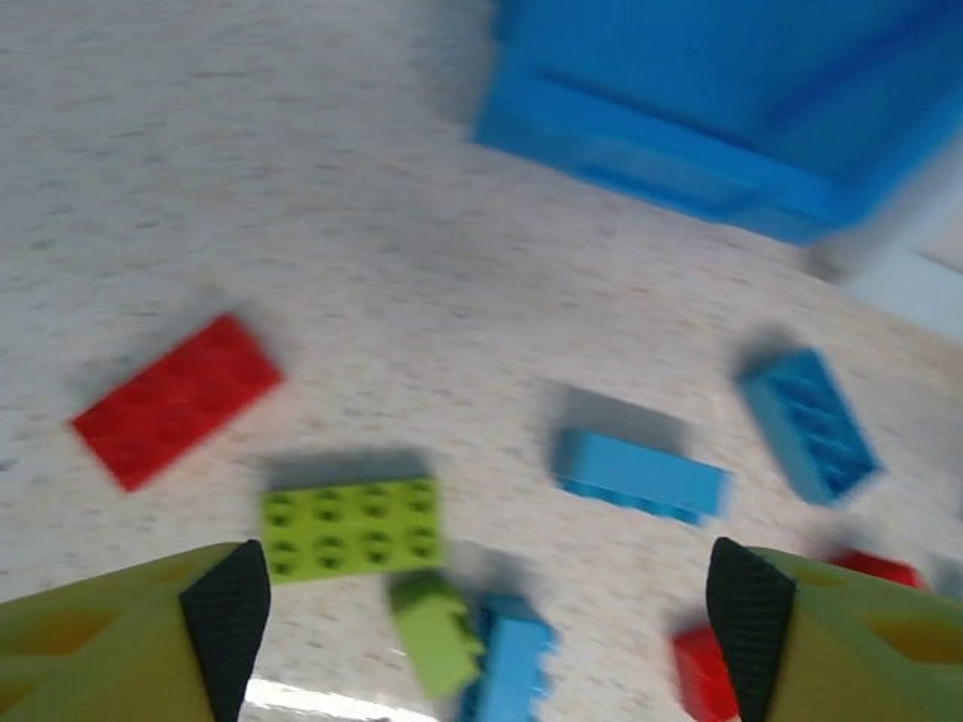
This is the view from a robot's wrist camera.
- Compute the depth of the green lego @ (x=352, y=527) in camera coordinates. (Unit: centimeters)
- It's about 20.6 centimeters away.
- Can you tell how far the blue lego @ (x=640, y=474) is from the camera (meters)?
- Roughly 0.220 meters from the viewpoint.
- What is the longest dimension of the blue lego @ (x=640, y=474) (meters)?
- 0.070 meters or so.
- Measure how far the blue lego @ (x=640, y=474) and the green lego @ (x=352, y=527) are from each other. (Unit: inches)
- Roughly 4.2 inches.
